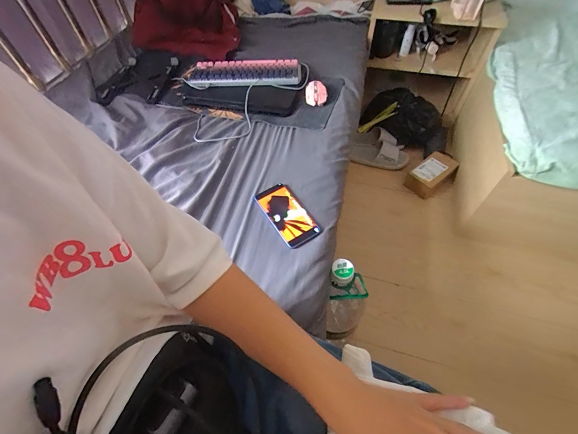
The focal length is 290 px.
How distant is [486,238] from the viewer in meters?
0.952

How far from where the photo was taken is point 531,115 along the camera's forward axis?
2.615 ft

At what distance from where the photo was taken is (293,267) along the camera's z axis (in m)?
0.594

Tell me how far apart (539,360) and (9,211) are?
3.650ft

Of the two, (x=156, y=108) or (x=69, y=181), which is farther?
(x=156, y=108)

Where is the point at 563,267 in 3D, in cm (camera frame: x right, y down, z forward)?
(86.1, 15.9, 90.3)

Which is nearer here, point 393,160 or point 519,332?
point 519,332

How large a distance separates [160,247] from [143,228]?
25mm

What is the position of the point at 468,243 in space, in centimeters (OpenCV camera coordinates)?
(60.1, 8.9, 96.2)

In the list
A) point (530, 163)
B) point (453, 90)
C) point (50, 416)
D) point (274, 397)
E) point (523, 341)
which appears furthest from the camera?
point (453, 90)

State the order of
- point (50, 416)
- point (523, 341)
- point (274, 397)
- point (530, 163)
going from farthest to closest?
1. point (523, 341)
2. point (530, 163)
3. point (274, 397)
4. point (50, 416)

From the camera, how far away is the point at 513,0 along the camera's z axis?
1.109 meters

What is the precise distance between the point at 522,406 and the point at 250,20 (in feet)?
5.112

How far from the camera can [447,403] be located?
29.6 cm

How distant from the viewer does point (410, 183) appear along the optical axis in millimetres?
1121

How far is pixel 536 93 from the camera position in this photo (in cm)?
87.2

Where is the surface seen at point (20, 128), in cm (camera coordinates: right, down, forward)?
(-15.3, -5.0, 16.4)

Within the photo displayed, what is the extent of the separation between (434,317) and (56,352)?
924 millimetres

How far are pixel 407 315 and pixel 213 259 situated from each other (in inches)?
29.93

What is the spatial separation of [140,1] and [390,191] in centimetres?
117.5

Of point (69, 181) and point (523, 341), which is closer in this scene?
point (69, 181)

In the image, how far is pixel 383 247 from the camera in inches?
39.18

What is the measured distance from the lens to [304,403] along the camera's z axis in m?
0.312
